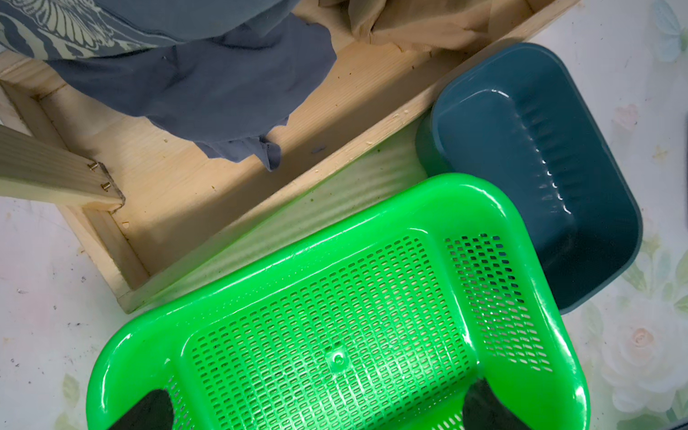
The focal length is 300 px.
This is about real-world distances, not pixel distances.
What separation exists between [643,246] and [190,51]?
1.855 feet

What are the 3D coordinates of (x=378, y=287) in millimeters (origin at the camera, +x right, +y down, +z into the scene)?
(36, 76, 342)

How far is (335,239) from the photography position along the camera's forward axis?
0.812 feet

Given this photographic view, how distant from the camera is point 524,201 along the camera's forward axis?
387 millimetres

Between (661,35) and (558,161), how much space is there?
0.254 m

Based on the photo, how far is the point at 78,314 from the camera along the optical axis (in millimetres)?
282

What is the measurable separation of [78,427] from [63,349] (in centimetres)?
7.5

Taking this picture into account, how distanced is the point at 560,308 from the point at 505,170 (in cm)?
15.1

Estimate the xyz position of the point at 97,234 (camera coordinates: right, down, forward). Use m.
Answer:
(-0.217, 0.016, 0.247)

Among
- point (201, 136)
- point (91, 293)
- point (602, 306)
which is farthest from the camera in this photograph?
point (602, 306)

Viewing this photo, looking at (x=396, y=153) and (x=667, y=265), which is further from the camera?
(x=667, y=265)

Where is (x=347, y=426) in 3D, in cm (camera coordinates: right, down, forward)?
(0.2, 21.5, 33.1)

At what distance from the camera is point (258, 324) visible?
0.313 m

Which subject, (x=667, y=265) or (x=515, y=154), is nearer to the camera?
(x=515, y=154)

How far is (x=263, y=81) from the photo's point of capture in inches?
10.56

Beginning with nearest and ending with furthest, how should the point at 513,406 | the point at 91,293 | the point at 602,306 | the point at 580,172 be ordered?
the point at 91,293, the point at 513,406, the point at 580,172, the point at 602,306

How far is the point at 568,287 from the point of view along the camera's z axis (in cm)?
35.6

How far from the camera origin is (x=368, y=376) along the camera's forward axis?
1.101 ft

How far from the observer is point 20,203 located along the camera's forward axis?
0.275 meters

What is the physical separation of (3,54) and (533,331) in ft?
1.707

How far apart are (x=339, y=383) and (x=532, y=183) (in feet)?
1.034

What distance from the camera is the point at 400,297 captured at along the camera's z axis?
0.349m

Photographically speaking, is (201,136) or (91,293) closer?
(201,136)
